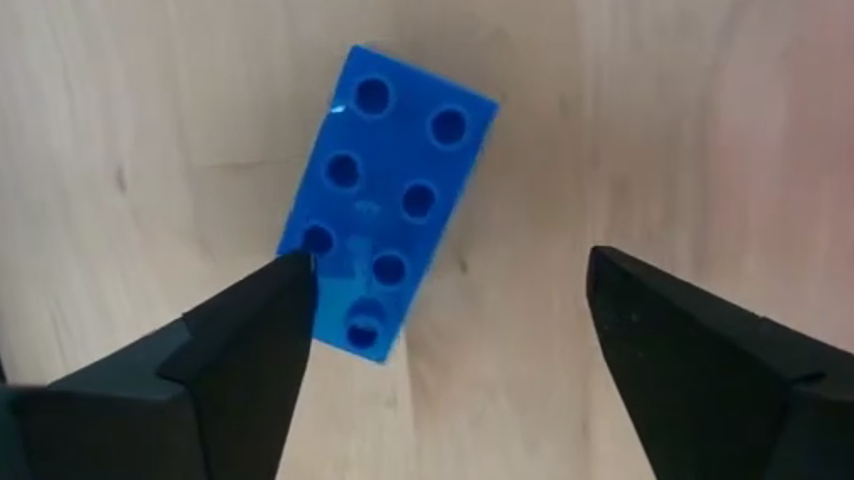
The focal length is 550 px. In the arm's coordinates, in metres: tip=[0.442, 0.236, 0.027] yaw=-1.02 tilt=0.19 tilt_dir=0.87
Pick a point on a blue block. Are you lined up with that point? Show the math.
Blue block: at (392, 197)
Spot straight below the gripper: (453, 251)
Offset right in the picture ≈ -0.012 m
Offset up in the picture ≈ 0.017 m
Picture right, in the arm's axes = (cos(yaw), sin(yaw)) = (cos(-1.02), sin(-1.02)) = (0.523, -0.852)
Picture up, in the arm's axes = (-sin(yaw), cos(yaw)) = (0.852, 0.523)
Move = offset right * picture right + offset up * picture up = -0.012 * (0.523, -0.852) + 0.017 * (0.852, 0.523) = (0.008, 0.019) m
Goal = tip + move = (0.442, 0.236) + (0.008, 0.019) = (0.450, 0.255) m
Distance to move = sqrt(0.008^2 + 0.019^2) = 0.021 m
Lined up (within 0.02 m)? 0.021 >= 0.02, so no
